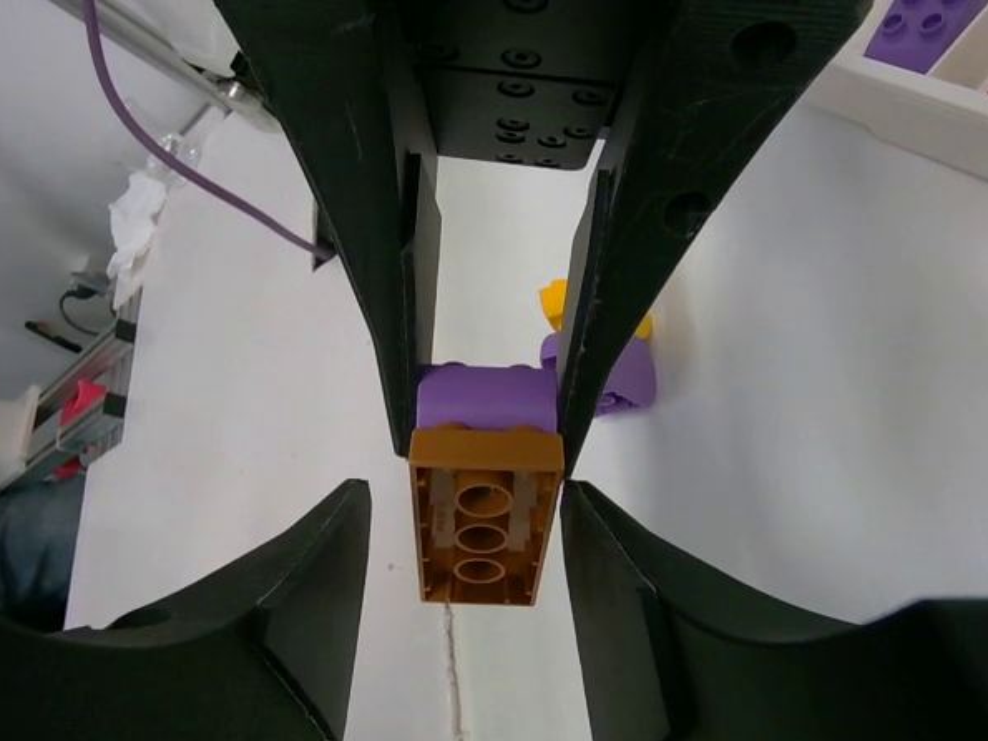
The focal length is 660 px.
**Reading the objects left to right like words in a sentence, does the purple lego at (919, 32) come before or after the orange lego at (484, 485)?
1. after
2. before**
1. after

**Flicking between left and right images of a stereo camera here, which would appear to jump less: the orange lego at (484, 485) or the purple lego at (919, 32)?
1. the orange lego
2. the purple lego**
2. the purple lego

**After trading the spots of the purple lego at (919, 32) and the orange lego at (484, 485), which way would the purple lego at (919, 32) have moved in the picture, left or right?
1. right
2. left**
2. left

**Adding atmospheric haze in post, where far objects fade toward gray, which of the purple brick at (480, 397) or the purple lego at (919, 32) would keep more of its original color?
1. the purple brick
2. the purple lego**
1. the purple brick

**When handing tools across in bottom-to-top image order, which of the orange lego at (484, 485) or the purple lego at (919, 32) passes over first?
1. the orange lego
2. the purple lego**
1. the orange lego

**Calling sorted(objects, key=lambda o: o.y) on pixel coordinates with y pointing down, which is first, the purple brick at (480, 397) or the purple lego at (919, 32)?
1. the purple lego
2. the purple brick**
1. the purple lego

